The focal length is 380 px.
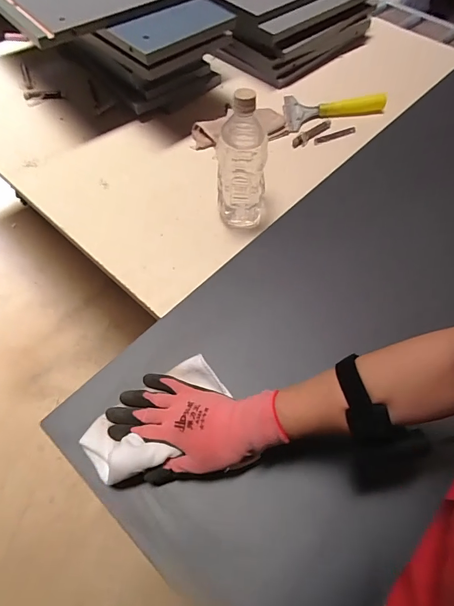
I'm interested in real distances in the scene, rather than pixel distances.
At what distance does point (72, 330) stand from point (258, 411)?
43.99 inches

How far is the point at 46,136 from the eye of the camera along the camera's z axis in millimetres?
751

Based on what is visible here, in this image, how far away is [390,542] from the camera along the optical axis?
1.268 ft

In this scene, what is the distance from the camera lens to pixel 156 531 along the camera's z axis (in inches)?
15.36

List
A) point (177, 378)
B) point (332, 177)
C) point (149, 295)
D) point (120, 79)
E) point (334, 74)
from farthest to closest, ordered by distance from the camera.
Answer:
point (334, 74)
point (120, 79)
point (332, 177)
point (149, 295)
point (177, 378)

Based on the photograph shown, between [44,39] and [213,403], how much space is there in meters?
0.63

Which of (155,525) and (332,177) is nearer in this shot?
(155,525)

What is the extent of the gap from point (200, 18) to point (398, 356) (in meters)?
0.71

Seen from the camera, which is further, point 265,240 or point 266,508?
point 265,240

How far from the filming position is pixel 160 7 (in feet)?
2.29

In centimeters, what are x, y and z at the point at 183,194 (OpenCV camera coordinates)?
(-7.8, -19.6, 68.8)

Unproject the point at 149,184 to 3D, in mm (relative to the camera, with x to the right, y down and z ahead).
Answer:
(-139, -213, 684)

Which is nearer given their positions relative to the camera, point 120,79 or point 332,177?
point 332,177

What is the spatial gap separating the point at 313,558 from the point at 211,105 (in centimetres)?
85.0

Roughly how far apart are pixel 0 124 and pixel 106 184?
29.9cm

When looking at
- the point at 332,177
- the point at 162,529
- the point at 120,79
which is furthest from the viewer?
the point at 120,79

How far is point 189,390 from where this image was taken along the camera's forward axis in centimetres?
43.5

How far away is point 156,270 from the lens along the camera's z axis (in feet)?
1.91

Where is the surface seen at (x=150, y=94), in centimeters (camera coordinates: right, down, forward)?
(-15.0, -41.3, 75.6)

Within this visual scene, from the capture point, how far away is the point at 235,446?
375 mm

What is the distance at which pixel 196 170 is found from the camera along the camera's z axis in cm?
72.0

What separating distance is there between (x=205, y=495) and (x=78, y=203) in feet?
1.66

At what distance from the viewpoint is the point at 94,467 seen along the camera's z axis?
1.337 feet
